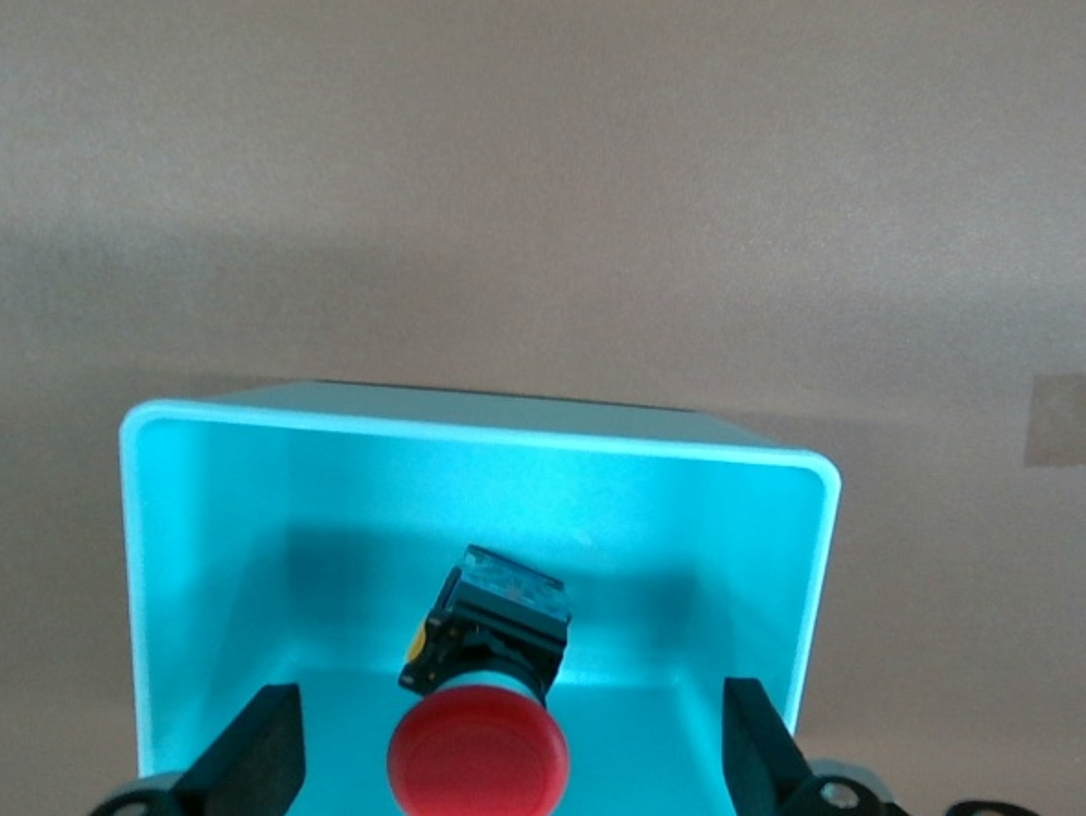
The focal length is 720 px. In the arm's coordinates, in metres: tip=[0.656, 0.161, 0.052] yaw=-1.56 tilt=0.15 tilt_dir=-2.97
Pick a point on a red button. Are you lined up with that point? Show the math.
Red button: pixel (479, 761)
Spot straight below the gripper: (516, 697)
Gap right in the picture ≈ -0.007 m
Gap up in the picture ≈ -0.002 m
Picture right, in the arm's axes = (cos(yaw), sin(yaw)) = (cos(-1.56), sin(-1.56)) = (0.011, -1.000)
Picture up, in the arm's axes = (-sin(yaw), cos(yaw)) = (1.000, 0.011)
Move = gap right · picture right + gap up · picture up = -0.007 · (0.011, -1.000) + (-0.002) · (1.000, 0.011) = (-0.002, 0.007) m
New position = tip + move = (0.656, 0.161) + (-0.002, 0.007) = (0.654, 0.168) m
Length of the move = √((-0.002)² + 0.007²) = 0.007 m
Lined up (within 0.02 m)? 0.007 < 0.02, so yes
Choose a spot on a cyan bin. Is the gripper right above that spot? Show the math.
Cyan bin: pixel (464, 420)
Spot straight below the gripper: (516, 697)
Gap right in the picture ≈ -0.008 m
Gap up in the picture ≈ 0.065 m
Picture right, in the arm's axes = (cos(yaw), sin(yaw)) = (cos(-1.56), sin(-1.56)) = (0.011, -1.000)
Picture up, in the arm's axes = (-sin(yaw), cos(yaw)) = (1.000, 0.011)
Move = gap right · picture right + gap up · picture up = -0.008 · (0.011, -1.000) + 0.065 · (1.000, 0.011) = (0.065, 0.009) m
New position = tip + move = (0.656, 0.161) + (0.065, 0.009) = (0.721, 0.170) m
Length of the move = √(0.065² + 0.009²) = 0.066 m
Lined up (within 0.02 m)? 0.066 ≥ 0.02, so no
